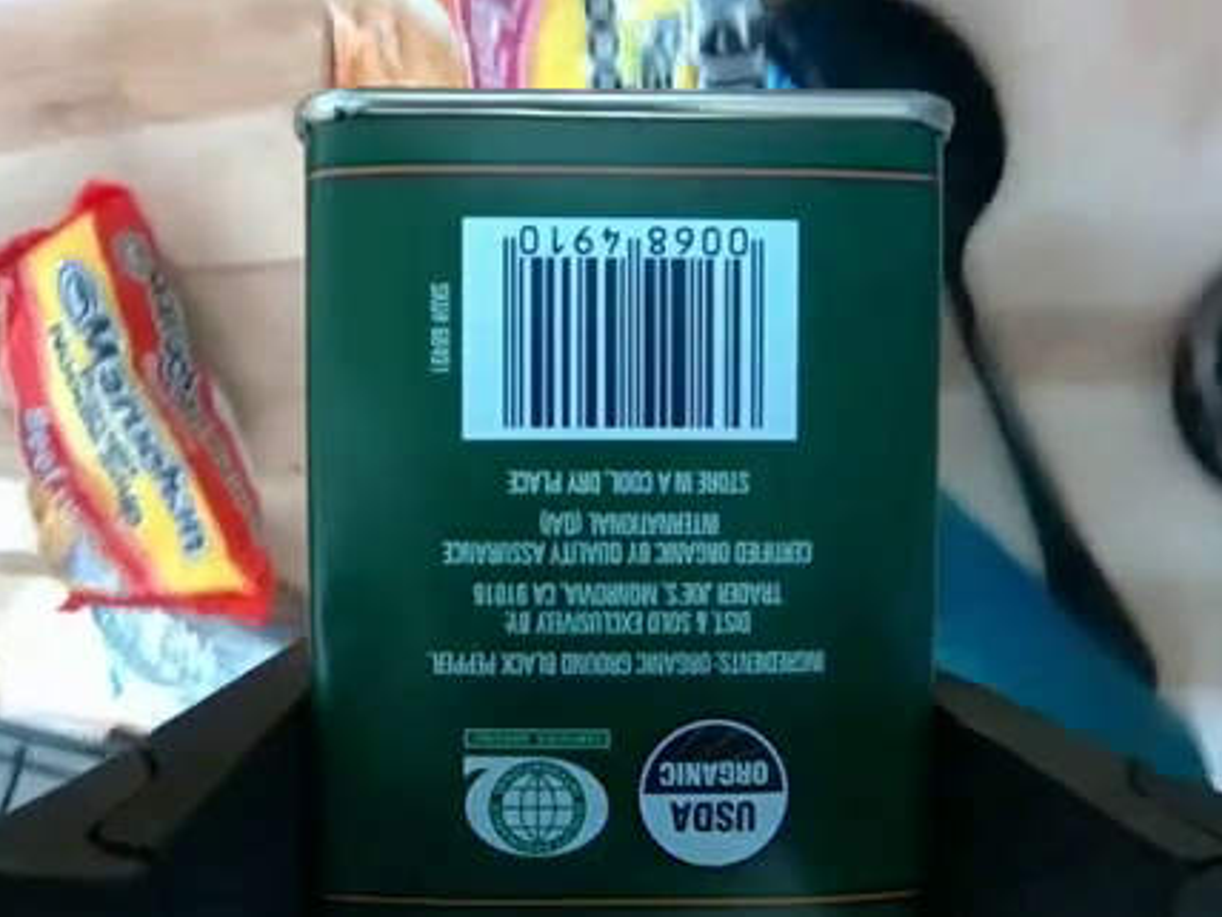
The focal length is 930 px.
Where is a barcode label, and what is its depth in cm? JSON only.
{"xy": [626, 312], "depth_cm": 7.8}
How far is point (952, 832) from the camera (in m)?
0.082
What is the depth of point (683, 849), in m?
0.081
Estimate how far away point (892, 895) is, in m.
0.082
